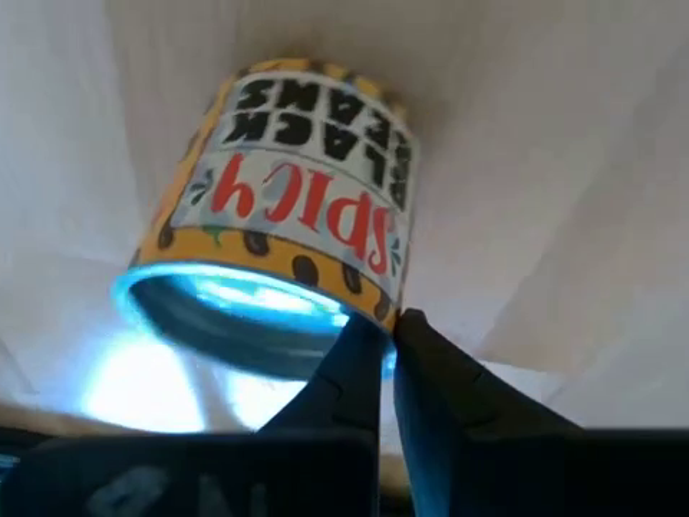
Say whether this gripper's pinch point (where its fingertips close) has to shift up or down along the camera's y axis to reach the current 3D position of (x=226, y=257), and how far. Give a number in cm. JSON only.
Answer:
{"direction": "up", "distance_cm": 1.8}

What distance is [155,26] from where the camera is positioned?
119 millimetres

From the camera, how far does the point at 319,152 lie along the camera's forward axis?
0.312ft

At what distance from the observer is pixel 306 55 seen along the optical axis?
0.394ft

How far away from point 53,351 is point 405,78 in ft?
0.782

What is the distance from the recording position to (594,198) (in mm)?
142

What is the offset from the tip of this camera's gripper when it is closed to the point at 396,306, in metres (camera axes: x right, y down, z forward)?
(0.004, -0.008, -0.010)

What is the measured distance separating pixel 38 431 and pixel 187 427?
0.451 feet

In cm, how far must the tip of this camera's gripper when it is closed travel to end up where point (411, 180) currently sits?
3.9

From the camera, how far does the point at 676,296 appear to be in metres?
0.166

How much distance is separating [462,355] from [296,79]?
6.8 centimetres

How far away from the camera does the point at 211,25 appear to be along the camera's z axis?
0.384 feet

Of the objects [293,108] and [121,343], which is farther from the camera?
[121,343]

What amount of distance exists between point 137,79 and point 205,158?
5.3cm

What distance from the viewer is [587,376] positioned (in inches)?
8.15

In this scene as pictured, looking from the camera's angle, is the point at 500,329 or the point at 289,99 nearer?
the point at 289,99

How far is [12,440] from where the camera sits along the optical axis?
336 millimetres

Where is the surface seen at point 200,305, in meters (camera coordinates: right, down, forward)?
(-0.039, 0.013, 0.125)

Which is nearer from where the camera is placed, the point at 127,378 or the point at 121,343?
the point at 121,343

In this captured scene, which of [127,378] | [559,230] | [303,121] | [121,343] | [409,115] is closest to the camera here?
[303,121]

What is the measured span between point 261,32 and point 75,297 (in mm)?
158

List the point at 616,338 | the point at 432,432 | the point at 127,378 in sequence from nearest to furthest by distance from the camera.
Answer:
the point at 432,432, the point at 616,338, the point at 127,378

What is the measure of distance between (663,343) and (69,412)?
13.45 inches

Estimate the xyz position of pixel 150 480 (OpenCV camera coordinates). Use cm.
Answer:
(-1.4, 1.6, 3.4)

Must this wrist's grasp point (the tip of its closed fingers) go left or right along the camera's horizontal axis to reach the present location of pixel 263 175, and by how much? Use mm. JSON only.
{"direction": "left", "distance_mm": 23}

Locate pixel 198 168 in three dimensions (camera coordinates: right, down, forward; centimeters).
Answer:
(-3.1, -1.9, 9.7)

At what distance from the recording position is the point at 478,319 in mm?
188
